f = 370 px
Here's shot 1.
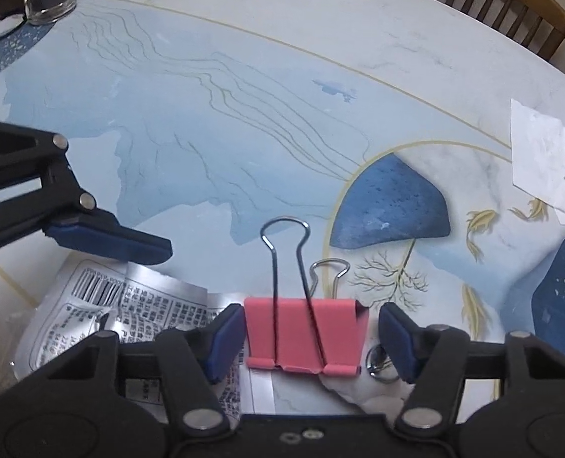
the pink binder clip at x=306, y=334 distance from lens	14.1 cm.
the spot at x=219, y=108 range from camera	25.8 cm.
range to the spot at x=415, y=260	21.0 cm.
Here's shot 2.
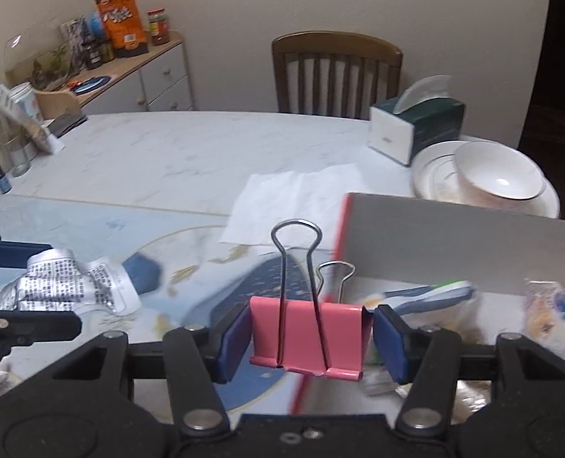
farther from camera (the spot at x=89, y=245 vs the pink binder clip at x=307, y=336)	The spot at x=89, y=245.
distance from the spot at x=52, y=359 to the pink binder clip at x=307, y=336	33.6 cm.
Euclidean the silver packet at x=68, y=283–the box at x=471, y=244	33.1 cm.
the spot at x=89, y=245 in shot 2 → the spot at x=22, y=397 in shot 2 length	46.2 cm.
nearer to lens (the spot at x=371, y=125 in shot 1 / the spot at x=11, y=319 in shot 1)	The spot at x=11, y=319 in shot 1.
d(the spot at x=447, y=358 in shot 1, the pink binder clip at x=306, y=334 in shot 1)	6.9 cm.
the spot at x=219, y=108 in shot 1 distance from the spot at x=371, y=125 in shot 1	11.4 cm.
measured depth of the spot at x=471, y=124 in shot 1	29.3 cm.
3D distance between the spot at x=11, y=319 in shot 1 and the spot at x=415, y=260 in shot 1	23.4 cm.
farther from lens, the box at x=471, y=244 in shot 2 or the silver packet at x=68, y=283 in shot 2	The box.
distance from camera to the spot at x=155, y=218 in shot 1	20.4 cm.
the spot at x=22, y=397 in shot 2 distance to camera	5.4 cm.
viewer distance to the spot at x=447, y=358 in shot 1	7.9 cm.
